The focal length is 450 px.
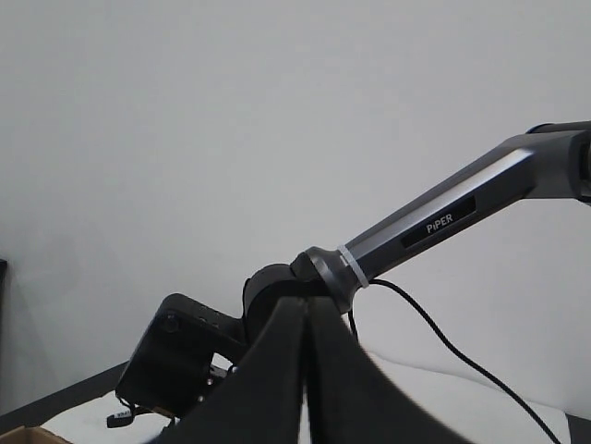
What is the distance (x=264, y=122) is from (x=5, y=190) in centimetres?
85.9

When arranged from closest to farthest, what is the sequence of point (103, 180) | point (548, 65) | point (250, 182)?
point (548, 65), point (250, 182), point (103, 180)

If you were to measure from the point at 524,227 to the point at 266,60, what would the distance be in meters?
0.523

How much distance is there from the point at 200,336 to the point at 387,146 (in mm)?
492

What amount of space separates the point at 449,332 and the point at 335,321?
2.459ft

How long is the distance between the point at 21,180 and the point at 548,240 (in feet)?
4.111

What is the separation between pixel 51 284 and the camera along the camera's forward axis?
1230mm

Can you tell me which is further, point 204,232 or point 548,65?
point 204,232

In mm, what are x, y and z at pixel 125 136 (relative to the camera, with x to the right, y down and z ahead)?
(-393, -151, 1053)

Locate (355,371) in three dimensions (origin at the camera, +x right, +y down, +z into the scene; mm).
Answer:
(10, 30, 81)

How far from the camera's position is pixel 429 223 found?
1.273ft

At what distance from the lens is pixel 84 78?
3.581 ft

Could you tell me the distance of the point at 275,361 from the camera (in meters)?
0.084

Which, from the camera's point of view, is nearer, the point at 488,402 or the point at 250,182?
the point at 488,402

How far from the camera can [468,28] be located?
672 millimetres

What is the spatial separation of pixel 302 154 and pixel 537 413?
0.559m

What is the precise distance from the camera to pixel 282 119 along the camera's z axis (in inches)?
33.53

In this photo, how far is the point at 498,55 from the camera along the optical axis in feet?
2.158

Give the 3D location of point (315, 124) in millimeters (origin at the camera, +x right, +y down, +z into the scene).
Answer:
(34, -140, 819)

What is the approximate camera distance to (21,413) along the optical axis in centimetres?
57.4

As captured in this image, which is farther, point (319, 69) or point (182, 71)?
point (182, 71)

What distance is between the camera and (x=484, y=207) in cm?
37.7

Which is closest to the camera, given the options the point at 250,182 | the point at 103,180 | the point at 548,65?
the point at 548,65
